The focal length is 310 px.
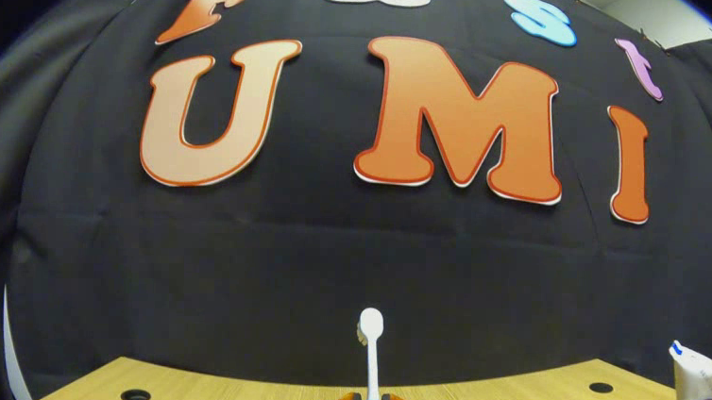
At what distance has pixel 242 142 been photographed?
45.4cm

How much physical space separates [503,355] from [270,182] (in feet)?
1.84

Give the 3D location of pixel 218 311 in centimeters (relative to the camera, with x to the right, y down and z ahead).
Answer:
(-23.7, 20.3, 44.0)

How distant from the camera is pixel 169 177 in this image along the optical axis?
1.472 ft

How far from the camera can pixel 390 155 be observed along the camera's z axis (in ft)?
1.51

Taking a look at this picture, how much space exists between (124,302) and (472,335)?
26.71 inches

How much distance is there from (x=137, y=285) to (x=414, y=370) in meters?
0.55

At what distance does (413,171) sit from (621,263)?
54.9 centimetres

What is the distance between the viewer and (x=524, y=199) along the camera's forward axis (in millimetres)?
474

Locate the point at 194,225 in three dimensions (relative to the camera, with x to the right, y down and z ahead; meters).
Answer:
(-0.263, 0.035, 0.446)

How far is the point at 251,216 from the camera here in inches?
17.72

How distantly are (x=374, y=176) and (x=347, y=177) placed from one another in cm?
4.1

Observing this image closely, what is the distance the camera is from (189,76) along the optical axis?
1.528 feet

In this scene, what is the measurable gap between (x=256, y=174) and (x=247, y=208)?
0.06 meters

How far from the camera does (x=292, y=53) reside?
46.9cm

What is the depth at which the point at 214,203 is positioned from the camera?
0.45m

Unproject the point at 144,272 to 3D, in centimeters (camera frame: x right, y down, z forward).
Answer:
(-38.6, 12.5, 43.8)

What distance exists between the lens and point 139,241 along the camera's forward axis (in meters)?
0.44
